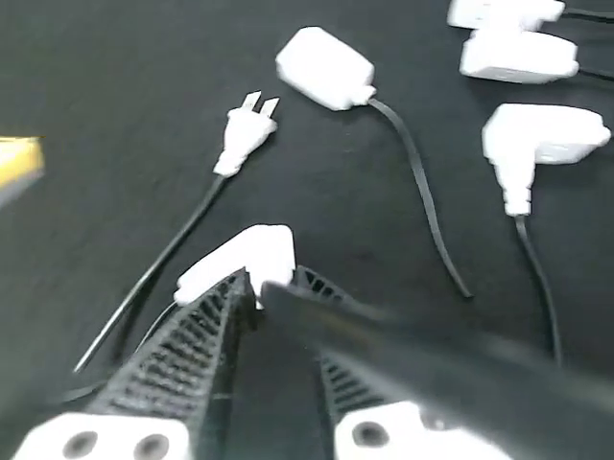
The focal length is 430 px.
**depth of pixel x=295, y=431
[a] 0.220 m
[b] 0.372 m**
[a] 0.220 m

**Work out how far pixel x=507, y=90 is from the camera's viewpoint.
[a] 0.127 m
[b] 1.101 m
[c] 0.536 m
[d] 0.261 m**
[d] 0.261 m

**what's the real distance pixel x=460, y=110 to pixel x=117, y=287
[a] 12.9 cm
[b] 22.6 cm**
[b] 22.6 cm

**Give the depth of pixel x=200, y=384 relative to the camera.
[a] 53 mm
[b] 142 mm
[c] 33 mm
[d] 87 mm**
[d] 87 mm

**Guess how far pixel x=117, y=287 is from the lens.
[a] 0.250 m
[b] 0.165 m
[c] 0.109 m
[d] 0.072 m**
[a] 0.250 m

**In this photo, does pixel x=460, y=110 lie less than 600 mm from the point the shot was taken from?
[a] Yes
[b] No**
[a] Yes

